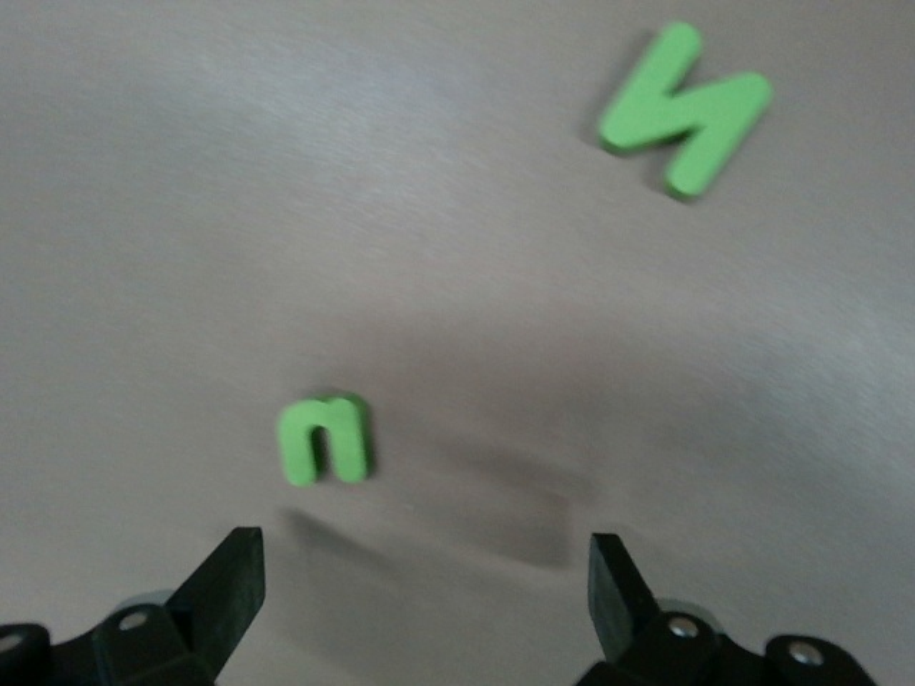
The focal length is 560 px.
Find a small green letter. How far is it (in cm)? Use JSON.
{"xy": [340, 415], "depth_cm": 15.1}
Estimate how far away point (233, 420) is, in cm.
16.2
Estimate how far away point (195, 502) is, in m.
0.166
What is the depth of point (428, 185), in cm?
14.7
